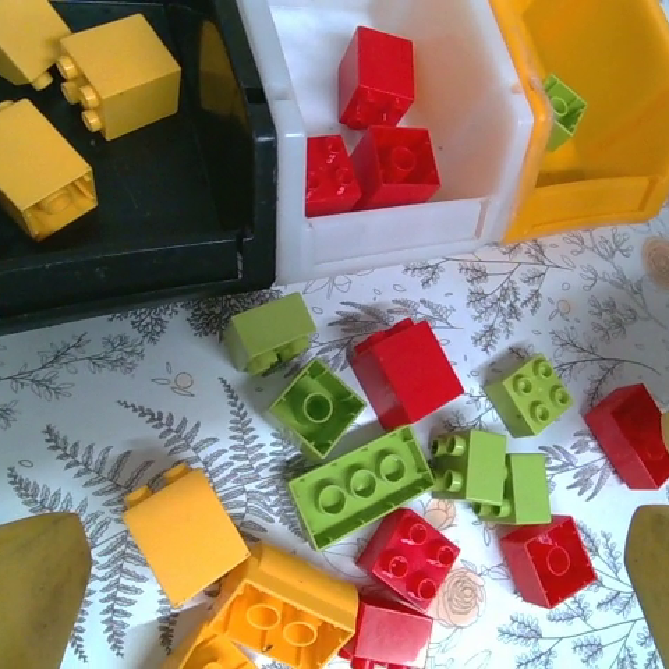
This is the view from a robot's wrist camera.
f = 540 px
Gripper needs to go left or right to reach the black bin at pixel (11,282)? I'm going with left.
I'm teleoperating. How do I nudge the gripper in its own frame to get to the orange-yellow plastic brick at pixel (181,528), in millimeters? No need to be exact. You'd move 62 mm left, 77 mm down and 76 mm forward.
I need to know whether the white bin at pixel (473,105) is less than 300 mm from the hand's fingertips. Yes.
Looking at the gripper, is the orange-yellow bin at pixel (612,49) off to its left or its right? Right, I think.
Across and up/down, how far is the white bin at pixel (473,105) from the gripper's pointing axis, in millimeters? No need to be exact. Aligning the claw with the white bin at pixel (473,105) in the tool frame takes 59 mm right and 58 mm up.
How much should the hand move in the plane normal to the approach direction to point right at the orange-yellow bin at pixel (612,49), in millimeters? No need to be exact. Aligning the claw with the orange-yellow bin at pixel (612,49) in the gripper's own frame takes 156 mm right and 85 mm up.
